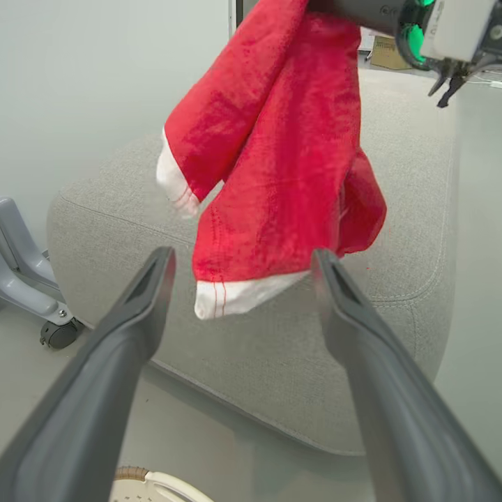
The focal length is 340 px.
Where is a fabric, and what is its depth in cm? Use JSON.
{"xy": [262, 126], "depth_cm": 20.8}
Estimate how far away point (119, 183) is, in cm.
46.5
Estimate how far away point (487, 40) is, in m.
0.157
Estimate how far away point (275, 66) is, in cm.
20.3
